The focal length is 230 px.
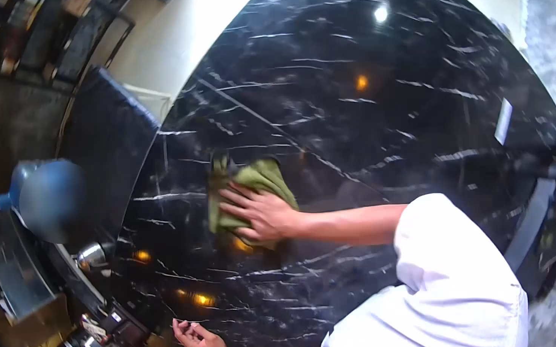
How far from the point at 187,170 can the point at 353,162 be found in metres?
0.419

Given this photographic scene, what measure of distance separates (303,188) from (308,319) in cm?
39.1

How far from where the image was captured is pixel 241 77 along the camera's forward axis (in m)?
0.537

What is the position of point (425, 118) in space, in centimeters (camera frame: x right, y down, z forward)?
(36.7, -13.6, 48.4)

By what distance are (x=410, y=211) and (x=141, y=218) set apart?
2.283 feet

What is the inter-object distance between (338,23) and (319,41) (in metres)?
0.079

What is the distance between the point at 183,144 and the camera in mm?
573

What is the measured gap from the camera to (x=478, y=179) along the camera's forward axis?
469 millimetres

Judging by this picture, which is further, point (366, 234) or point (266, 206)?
point (266, 206)

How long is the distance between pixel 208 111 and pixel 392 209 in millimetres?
491

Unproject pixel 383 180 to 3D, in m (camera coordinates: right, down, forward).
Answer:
(0.248, 0.020, 0.512)

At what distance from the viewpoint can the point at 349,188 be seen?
52.2cm

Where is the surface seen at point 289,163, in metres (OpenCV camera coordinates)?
(0.027, -0.023, 0.538)

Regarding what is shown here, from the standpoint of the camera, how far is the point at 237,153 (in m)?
0.543

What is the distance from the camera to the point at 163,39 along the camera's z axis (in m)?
1.434

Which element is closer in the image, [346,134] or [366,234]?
[366,234]

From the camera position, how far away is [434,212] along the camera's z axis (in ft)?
0.865

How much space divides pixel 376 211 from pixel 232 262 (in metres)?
0.380

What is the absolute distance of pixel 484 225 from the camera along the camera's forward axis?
0.473 m

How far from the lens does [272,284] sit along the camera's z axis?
0.568m
